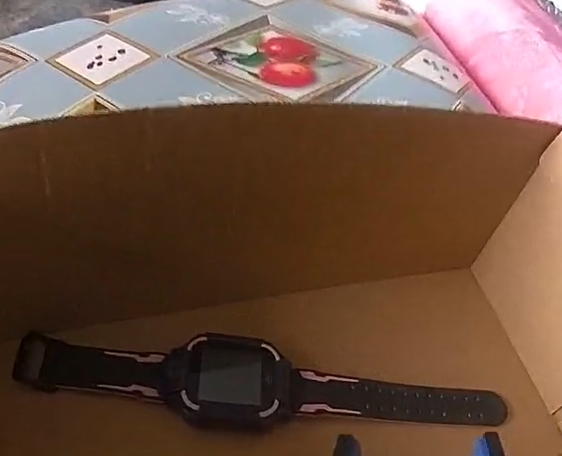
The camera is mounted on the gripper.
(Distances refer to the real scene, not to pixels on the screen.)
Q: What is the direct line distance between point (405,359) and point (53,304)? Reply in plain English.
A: Going straight from point (405,359) to point (53,304) covers 0.167 m.
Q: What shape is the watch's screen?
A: The screen is roughly square.
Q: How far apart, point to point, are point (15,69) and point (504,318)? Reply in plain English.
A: The estimated distance from point (504,318) to point (15,69) is 0.390 m.
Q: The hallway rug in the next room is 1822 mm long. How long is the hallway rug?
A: 1822 mm
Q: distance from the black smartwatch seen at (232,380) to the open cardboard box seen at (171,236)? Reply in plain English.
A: The distance separating the black smartwatch seen at (232,380) and the open cardboard box seen at (171,236) is roughly 0.064 m.
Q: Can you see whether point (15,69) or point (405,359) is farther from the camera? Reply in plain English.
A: Comparing how far point (15,69) and point (405,359) are from the camera, the farther is point (15,69).
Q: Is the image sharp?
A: No, it's slightly soft
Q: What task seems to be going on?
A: Picking up or placing a smartwatch in a box
